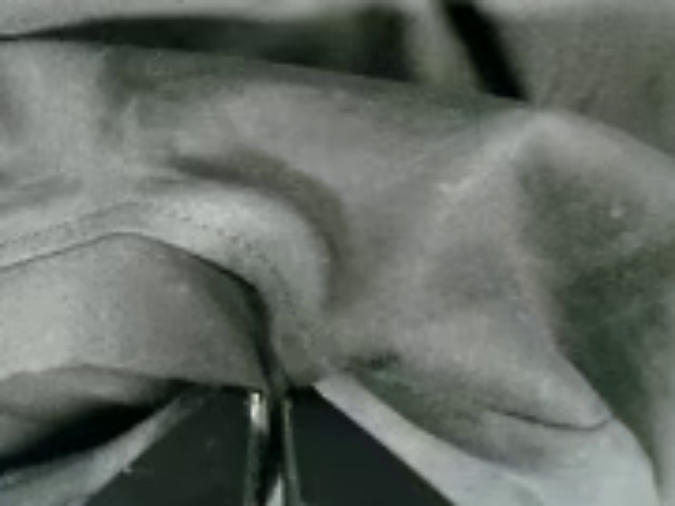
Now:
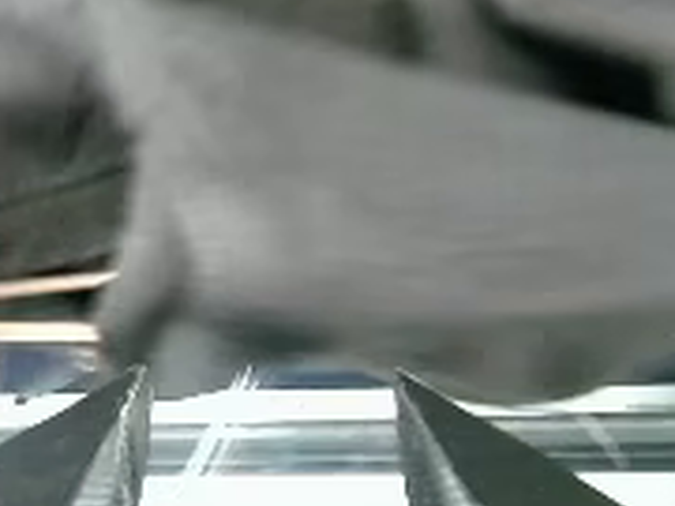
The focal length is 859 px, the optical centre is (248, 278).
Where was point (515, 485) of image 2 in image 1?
on the gripper
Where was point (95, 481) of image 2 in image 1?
on the gripper
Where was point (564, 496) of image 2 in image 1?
on the gripper
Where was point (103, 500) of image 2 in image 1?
on the gripper
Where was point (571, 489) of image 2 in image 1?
on the gripper
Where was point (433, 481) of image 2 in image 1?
on the gripper
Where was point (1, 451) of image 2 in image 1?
on the gripper
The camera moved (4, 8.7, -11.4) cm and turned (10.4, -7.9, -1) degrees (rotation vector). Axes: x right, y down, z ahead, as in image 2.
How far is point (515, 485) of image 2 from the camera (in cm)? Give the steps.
Match in image 1: it moves with the camera, so can't triangulate
Depth by eye: about 11.3 cm
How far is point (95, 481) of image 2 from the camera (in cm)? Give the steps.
Match in image 1: it moves with the camera, so can't triangulate
Depth by eye: about 13.2 cm
